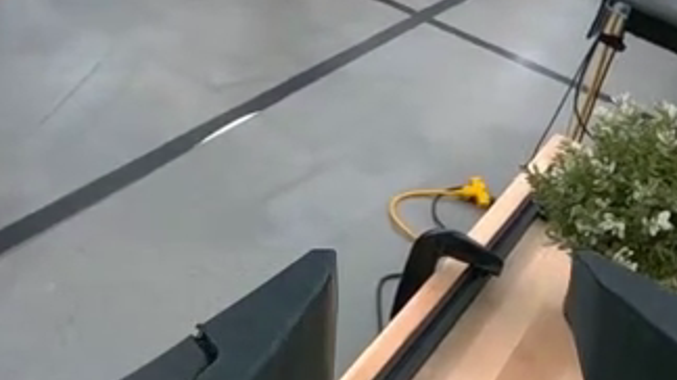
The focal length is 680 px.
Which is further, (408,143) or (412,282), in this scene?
(408,143)

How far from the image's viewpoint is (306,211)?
193.2cm

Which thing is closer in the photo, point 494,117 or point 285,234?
point 285,234

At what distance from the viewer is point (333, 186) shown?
80.05 inches

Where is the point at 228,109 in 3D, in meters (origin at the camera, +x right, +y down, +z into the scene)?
(-0.357, -0.267, 2.260)

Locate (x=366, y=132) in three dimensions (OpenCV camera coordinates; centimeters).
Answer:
(9.8, -19.5, 227.7)

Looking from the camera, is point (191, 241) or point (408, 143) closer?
point (191, 241)

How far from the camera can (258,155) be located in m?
2.095

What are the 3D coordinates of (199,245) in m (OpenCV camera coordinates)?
(-0.351, 0.140, 1.772)

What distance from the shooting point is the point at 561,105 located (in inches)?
103.80

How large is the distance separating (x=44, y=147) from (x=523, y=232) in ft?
5.442

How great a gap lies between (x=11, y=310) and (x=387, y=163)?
112.5 cm

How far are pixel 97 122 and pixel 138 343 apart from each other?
2.786 feet

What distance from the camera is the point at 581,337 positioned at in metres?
0.098

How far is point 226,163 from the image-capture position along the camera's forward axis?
2.036 metres

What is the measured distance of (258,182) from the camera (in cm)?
199.8

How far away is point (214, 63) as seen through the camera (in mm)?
2468

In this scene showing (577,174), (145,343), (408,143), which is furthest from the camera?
(408,143)

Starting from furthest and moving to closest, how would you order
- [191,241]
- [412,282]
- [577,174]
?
[191,241]
[412,282]
[577,174]

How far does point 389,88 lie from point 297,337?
2.479 m

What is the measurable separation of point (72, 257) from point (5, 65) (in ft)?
2.993

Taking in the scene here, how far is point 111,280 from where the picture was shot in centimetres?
164.3

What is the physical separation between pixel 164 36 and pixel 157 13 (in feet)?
0.634
